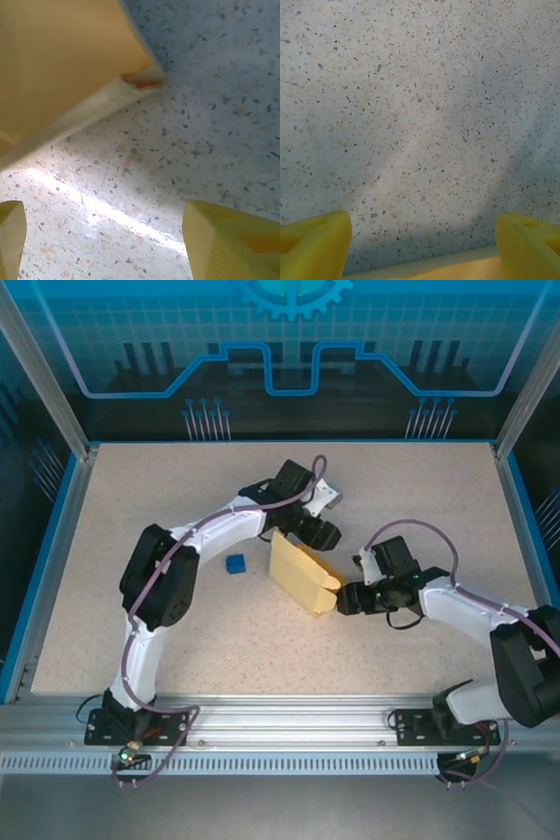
right of the claw: the paper box at [11, 25]? Return a boolean. Answer: false
Along the tool's pointing axis, how far past the tip is the paper box at [11, 25]? Answer: about 0.085m
In the wrist-mounted camera's frame, is an up or a down shift needed to point at the paper box at [11, 25]? Answer: up
